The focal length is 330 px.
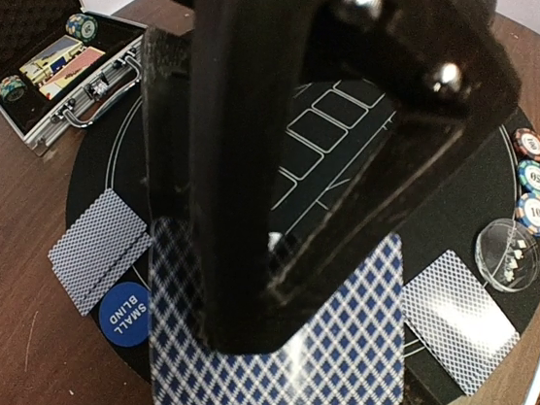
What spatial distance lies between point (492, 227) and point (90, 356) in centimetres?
32.9

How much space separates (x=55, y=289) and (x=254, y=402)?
252 mm

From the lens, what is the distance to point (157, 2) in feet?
1.498

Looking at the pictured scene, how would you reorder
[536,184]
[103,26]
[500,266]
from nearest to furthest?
[500,266]
[536,184]
[103,26]

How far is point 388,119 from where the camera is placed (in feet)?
0.930

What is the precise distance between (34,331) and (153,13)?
1.517 feet

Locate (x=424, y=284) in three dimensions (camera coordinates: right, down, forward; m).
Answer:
(0.109, 0.058, 0.208)

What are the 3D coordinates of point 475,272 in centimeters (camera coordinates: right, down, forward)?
(15.3, 5.3, 20.7)

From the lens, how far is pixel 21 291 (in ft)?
0.767

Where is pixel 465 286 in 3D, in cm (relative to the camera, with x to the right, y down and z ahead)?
(14.1, 6.1, 20.2)

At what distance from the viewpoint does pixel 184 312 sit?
0.062 meters

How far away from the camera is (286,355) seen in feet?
0.210

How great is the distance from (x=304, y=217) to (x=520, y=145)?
226 millimetres

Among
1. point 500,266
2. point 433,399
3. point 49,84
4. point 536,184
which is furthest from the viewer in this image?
point 49,84

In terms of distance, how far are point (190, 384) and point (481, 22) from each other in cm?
8.3

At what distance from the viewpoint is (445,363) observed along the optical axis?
17.8 centimetres

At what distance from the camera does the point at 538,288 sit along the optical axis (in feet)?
0.631

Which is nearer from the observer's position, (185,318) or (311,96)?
(185,318)

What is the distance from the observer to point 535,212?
0.711 feet

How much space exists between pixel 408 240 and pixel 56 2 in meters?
0.575

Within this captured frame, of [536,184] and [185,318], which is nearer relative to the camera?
[185,318]

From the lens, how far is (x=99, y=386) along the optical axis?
19.4 cm

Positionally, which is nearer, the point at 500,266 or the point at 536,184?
the point at 500,266
